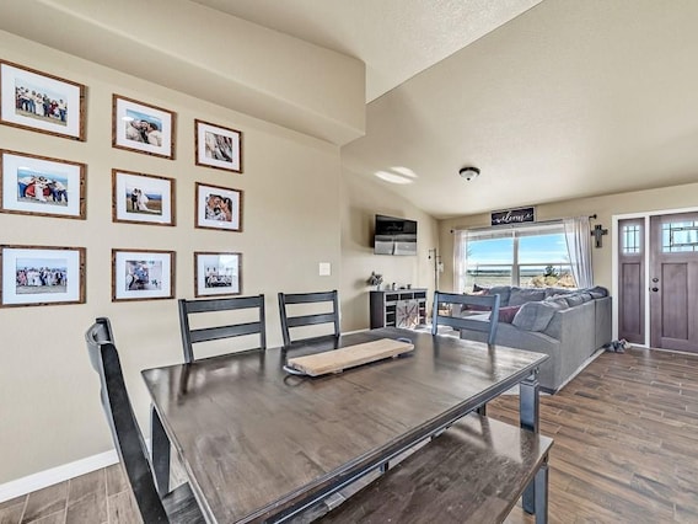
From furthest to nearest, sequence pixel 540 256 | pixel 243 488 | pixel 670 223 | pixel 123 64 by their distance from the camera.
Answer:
pixel 540 256, pixel 670 223, pixel 123 64, pixel 243 488

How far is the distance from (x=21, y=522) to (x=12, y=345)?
0.85 metres

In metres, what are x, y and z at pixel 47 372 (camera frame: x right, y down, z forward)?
(-1.68, 0.61, 1.93)

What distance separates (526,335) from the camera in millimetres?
3253

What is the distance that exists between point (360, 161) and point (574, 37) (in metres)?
3.15

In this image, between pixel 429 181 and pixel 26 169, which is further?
pixel 429 181

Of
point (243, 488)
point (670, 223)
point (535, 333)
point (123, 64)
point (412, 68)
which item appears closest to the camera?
point (243, 488)

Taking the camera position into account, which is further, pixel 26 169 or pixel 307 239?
pixel 307 239

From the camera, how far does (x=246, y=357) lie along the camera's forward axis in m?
1.67

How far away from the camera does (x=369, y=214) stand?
19.7ft

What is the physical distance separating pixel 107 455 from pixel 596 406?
3.66m

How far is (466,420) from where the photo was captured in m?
1.61

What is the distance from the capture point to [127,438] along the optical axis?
74cm

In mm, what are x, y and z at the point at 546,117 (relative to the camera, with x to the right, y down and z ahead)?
(2121, -1547, 3449)

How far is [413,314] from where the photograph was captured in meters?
6.16

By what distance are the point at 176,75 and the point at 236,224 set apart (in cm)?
103

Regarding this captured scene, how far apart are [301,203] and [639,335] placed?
17.6 ft

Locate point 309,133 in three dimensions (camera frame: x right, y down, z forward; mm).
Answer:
(-349, -1148, 2977)

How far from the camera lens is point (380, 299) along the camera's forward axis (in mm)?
5722

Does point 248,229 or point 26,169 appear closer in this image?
point 26,169

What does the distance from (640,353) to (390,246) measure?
157 inches

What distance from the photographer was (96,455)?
205cm

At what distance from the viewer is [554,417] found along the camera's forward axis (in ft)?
8.44
